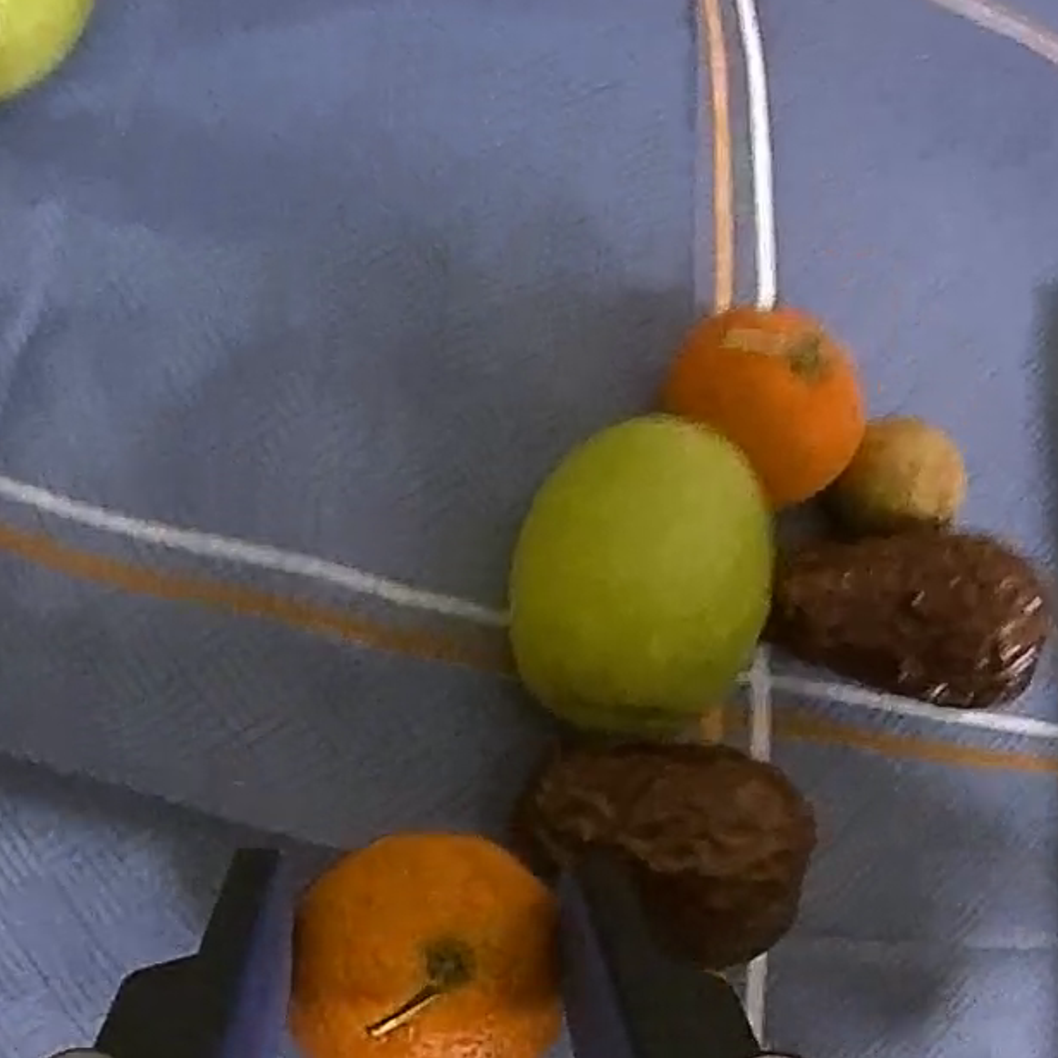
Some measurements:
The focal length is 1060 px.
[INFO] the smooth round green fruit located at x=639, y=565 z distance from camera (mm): 143
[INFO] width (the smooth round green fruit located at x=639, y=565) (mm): 39
